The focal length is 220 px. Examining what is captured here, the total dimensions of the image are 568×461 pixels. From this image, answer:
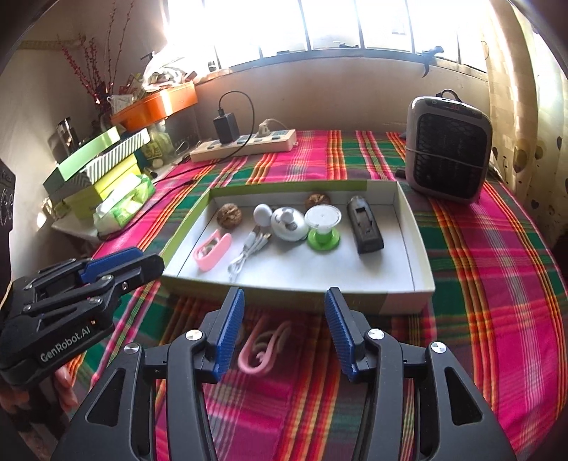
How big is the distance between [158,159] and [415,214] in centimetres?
65.0

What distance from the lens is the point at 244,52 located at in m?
0.452

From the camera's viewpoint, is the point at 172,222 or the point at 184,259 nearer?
the point at 184,259

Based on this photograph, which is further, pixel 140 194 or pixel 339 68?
pixel 339 68

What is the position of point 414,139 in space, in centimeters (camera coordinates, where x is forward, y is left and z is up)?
(21.0, -16.1, 12.0)

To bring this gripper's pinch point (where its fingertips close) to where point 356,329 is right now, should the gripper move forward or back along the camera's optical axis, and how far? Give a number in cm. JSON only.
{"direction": "back", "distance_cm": 5.0}

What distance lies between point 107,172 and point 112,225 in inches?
6.29

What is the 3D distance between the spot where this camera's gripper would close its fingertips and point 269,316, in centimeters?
5.2

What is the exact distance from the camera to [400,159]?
33.5 centimetres

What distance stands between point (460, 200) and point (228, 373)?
0.323m

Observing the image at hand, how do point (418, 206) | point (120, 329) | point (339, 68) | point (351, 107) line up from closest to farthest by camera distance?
point (120, 329) < point (418, 206) < point (339, 68) < point (351, 107)

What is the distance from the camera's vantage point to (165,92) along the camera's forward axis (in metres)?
0.417

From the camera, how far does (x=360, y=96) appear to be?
17.98 inches

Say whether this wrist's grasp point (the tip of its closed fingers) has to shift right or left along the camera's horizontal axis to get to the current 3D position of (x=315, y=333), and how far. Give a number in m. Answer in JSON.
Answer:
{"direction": "right", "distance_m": 0.024}

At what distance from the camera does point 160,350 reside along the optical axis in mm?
69

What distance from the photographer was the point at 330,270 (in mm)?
195

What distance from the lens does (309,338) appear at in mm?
154

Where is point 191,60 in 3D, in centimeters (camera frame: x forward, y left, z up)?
(44.3, 26.8, 52.4)

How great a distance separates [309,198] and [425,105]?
7.23 inches

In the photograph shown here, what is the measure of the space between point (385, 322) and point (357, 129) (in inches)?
20.97

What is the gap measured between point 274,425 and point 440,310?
0.514 ft

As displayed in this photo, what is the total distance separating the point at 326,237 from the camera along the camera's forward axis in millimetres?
209

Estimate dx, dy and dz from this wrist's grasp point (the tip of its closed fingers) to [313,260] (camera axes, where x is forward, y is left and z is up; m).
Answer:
(0.078, -0.028, 0.015)

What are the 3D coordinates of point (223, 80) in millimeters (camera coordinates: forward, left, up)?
(515, 175, 473)

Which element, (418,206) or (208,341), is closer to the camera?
(208,341)

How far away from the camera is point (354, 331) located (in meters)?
0.078

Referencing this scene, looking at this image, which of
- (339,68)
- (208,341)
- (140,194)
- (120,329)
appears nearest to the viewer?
(208,341)
